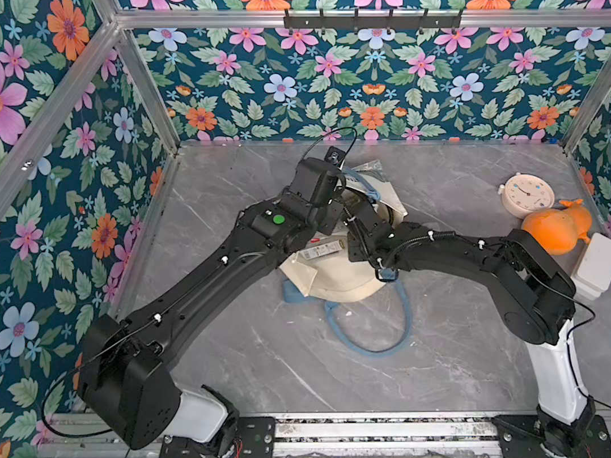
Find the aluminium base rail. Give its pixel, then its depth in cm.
(298, 442), 77.2 cm
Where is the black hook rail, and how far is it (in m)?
(322, 23), 0.940 m
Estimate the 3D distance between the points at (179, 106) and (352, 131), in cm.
49.6
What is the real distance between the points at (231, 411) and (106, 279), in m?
0.51
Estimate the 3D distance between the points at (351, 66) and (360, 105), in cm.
12.8
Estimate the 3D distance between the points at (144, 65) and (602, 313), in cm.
124.7
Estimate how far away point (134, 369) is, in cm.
40.2
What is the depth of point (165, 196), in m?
1.14
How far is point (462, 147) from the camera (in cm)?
123.1
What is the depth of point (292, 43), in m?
1.02
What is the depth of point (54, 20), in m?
0.79
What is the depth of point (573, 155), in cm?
125.7
